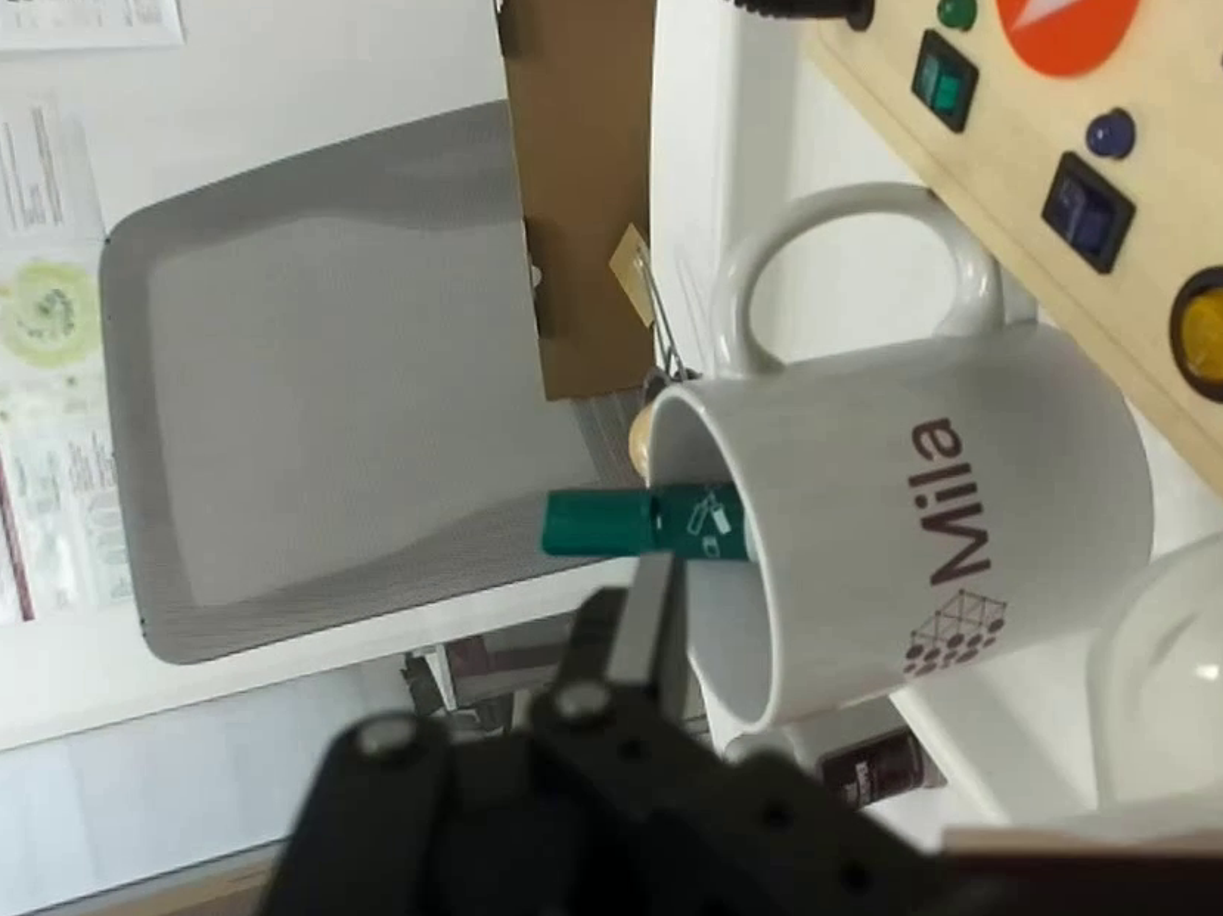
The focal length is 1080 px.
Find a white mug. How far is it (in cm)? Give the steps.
Position in the image: (930, 459)
Endpoints: (804, 200), (953, 668)
Span in pixels = √((953 − 804)² + (668 − 200)²) = 491 px
Real span ≈ 11.5 cm
Depth = focal length × real span ÷ span in pixels = 1080 × 11.5 ÷ 491 = 25.3 cm
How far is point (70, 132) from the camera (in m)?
2.916
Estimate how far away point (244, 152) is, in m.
3.034
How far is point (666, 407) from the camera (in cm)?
26.6
